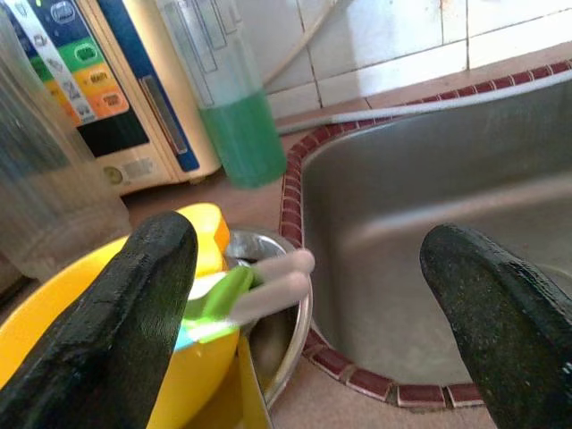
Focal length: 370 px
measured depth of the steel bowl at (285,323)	17.2 cm
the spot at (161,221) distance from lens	9.2 cm
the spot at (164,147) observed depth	32.7 cm
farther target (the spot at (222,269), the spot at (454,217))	The spot at (454,217)
